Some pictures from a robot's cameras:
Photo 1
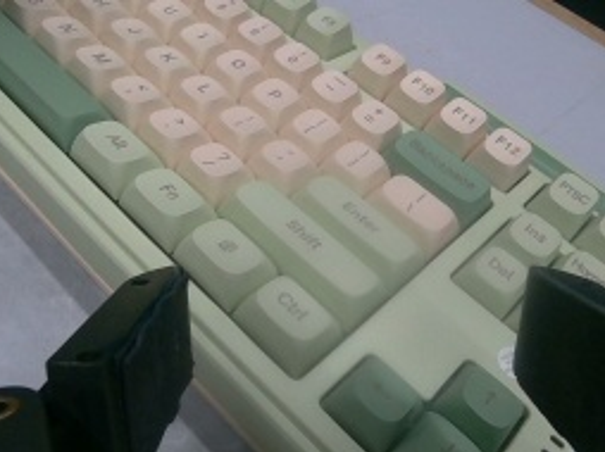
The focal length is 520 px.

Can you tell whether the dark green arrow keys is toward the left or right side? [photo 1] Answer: right
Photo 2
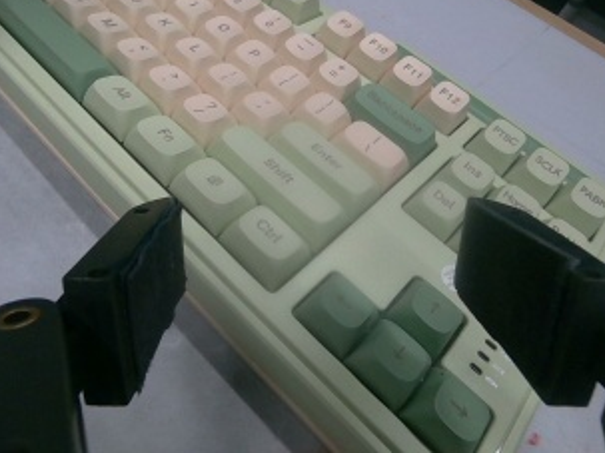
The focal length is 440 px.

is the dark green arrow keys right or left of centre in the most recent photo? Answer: right
